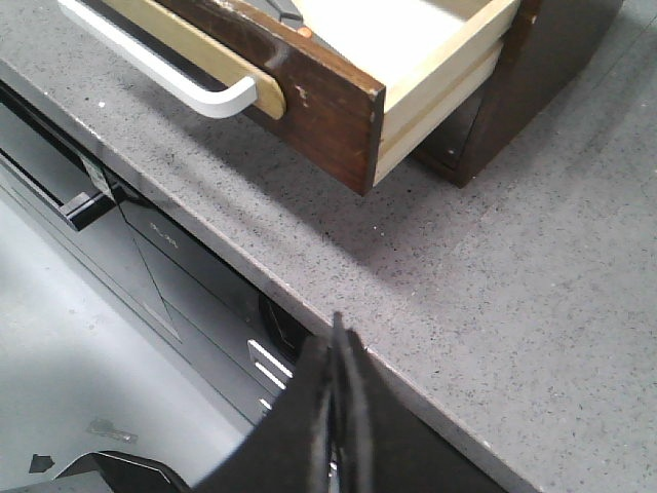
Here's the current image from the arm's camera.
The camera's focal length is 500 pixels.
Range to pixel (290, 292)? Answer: 38.2 cm
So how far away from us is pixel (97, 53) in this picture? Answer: 52.1 cm
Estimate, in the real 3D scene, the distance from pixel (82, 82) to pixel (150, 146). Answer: 11.4 cm
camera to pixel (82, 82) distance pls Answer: 49.6 cm
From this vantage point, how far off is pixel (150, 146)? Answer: 45.4 cm
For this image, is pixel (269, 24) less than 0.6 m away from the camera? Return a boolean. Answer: true
